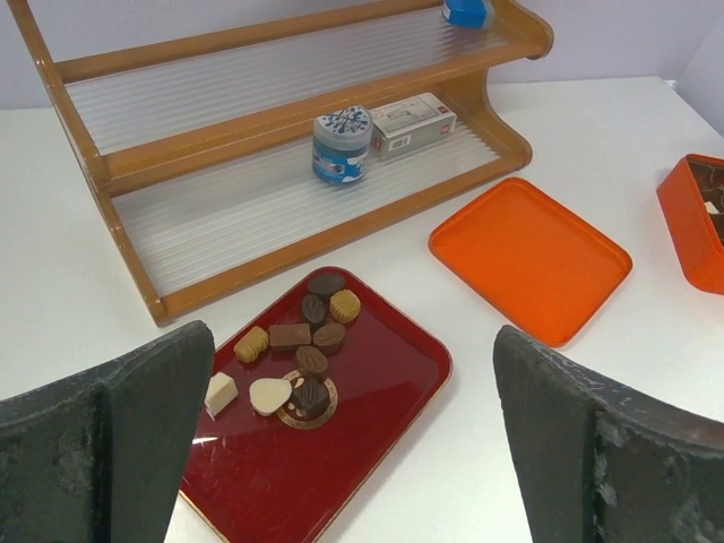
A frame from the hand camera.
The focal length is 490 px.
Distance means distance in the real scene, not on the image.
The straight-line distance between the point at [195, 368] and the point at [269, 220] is 16.5 inches.
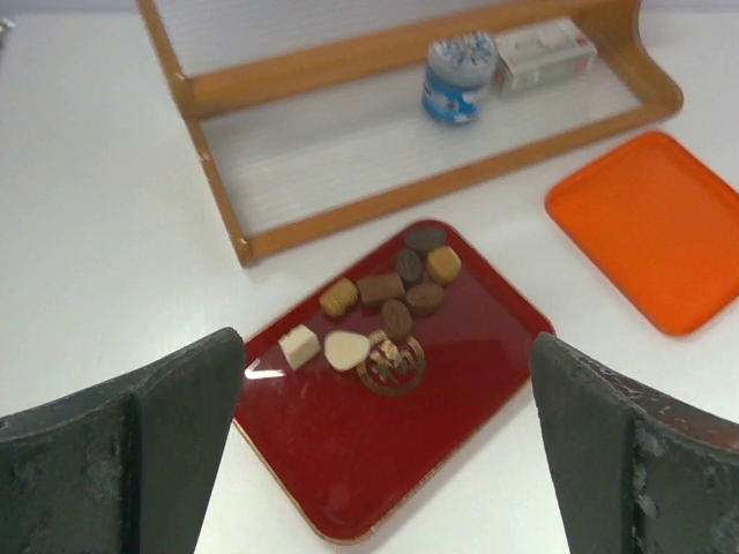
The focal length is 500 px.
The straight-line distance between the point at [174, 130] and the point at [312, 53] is 8.8 inches.
